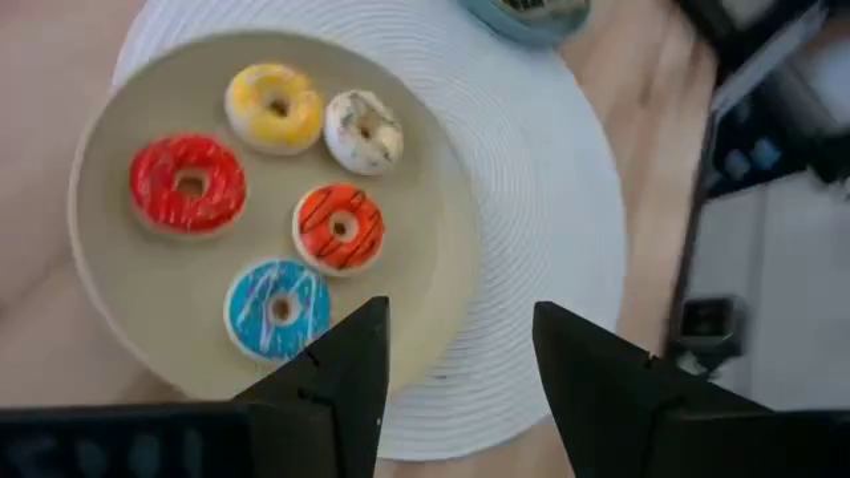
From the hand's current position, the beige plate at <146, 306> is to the left.
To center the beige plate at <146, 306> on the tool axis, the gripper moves 12.6 cm left and 2.8 cm down.
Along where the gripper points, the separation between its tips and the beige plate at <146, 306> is 5.9 cm.
